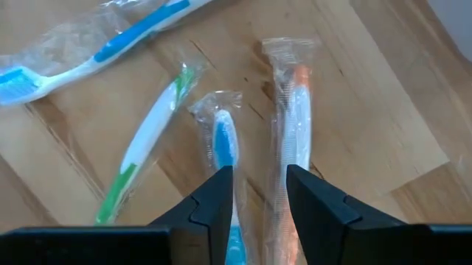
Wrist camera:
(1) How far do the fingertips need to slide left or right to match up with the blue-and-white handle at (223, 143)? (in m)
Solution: left by 0.020 meters
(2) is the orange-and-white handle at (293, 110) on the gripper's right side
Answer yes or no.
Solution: yes
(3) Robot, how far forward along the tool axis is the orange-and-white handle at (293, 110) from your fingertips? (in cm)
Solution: 1.9 centimeters
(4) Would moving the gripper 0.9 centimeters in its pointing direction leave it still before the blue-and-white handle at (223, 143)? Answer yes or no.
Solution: yes
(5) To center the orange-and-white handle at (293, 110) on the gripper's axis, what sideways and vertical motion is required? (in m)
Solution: right by 0.015 meters / up by 0.024 meters
